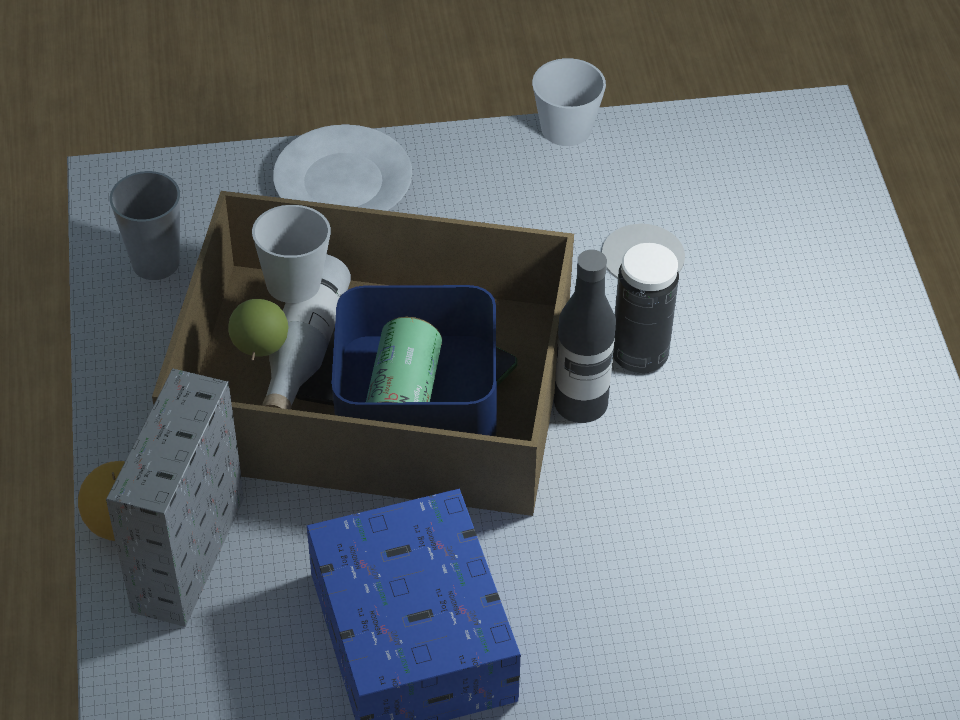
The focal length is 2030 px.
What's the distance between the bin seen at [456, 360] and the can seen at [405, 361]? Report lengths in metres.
0.10
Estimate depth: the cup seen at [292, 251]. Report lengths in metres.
2.25
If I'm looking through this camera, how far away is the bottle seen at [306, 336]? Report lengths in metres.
2.19
